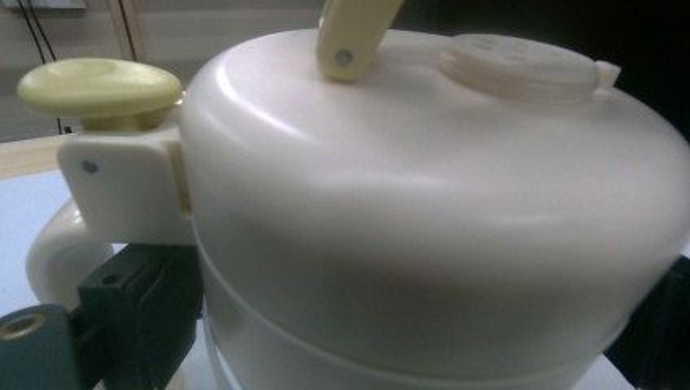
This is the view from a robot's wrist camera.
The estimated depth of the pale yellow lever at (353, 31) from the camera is 5.8 cm.
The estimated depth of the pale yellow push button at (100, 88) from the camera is 5.6 cm.
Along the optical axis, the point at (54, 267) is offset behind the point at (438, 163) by 3.1 cm.
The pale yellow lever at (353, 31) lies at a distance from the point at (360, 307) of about 4.3 cm.
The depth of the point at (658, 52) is 64.1 cm.
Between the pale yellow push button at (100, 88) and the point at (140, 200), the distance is 2.0 cm.
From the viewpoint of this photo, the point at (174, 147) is 6.1 cm away.
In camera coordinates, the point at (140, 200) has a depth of 6.5 cm.
